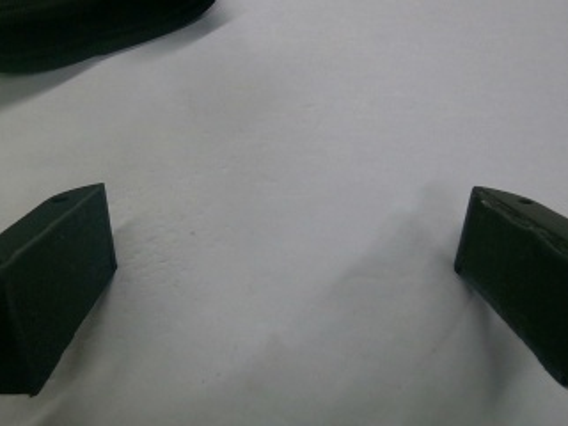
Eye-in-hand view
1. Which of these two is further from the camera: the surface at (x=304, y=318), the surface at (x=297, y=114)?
surface at (x=297, y=114)
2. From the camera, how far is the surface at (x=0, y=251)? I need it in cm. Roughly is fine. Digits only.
6
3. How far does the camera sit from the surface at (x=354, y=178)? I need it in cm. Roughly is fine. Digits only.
11
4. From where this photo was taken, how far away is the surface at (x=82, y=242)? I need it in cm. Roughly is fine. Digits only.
7
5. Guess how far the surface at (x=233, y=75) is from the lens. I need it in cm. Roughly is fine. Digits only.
12
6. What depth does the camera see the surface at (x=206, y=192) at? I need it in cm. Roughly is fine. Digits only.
11
